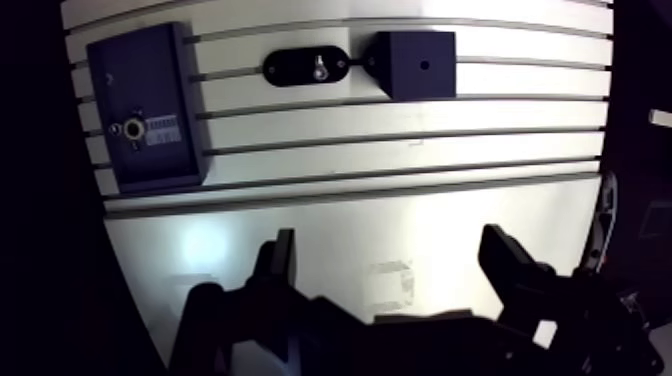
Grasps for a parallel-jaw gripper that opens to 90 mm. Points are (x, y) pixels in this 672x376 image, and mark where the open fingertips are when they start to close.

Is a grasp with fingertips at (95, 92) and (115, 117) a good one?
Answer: No

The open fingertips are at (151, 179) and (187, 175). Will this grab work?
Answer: No

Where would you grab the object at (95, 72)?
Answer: [[91, 107], [119, 102]]

